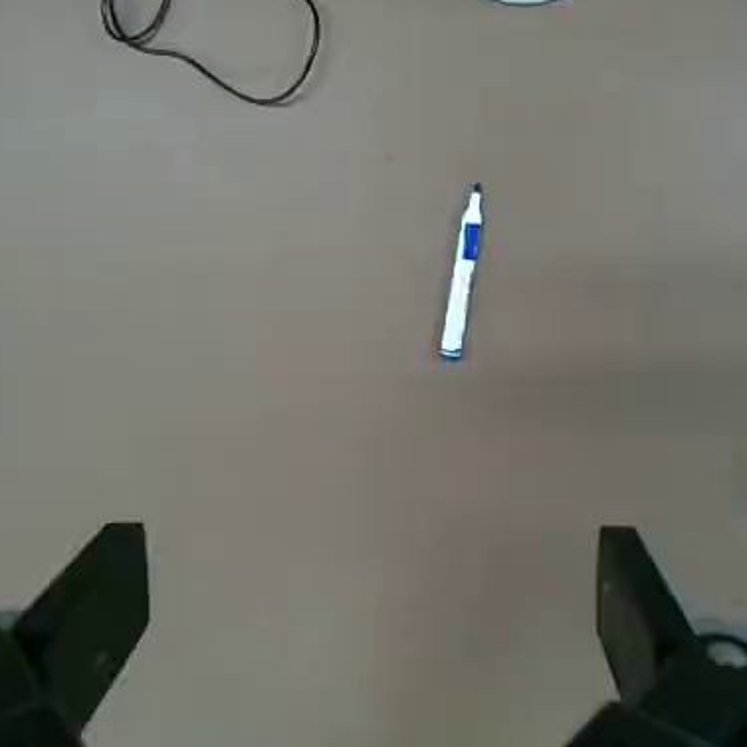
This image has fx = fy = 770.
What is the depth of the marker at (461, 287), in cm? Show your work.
Actual size ≈ 13.9 cm
Edge pixels: (450, 360), (478, 184)
Size in the image = √((478 − 450)² + (360 − 184)²) = 178 px
Depth = focal length × actual size / size in the image = 770 × 13.9 / 178 = 60.1 cm
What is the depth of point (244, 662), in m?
0.638
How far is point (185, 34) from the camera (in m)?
0.582
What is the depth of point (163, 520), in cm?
62.5
